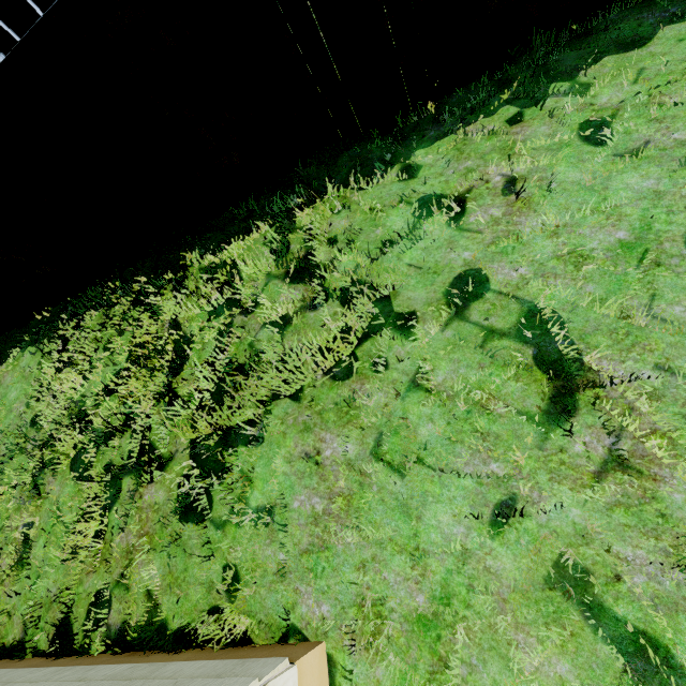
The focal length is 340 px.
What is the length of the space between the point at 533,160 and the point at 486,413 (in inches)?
79.3

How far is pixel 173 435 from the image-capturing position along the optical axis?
3180 mm

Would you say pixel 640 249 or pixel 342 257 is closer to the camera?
pixel 640 249

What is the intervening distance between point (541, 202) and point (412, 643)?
295cm

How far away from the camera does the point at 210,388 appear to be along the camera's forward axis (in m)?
3.15

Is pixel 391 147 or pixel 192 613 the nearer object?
pixel 192 613

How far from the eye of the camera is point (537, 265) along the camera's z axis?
2.37m

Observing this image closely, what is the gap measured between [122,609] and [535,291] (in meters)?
3.89

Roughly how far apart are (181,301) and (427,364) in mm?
2724

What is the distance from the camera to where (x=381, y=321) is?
104 inches

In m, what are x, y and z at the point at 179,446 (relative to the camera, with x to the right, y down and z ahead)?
(-1.48, 0.93, 3.10)

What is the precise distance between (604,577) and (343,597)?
4.53 ft

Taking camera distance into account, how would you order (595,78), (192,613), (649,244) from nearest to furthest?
(649,244), (192,613), (595,78)

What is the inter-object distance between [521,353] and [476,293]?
1.78ft

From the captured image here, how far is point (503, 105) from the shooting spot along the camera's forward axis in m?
3.07

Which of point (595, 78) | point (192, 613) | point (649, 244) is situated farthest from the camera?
point (595, 78)

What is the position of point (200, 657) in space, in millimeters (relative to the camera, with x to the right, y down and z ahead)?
(-865, 1917, 2090)

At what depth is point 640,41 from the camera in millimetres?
2730

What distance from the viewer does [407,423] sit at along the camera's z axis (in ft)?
7.59

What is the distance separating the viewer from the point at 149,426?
3.36 m

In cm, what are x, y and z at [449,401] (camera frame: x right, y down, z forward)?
(70, 38, 226)

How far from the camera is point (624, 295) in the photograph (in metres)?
2.07

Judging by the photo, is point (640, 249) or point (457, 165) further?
point (457, 165)
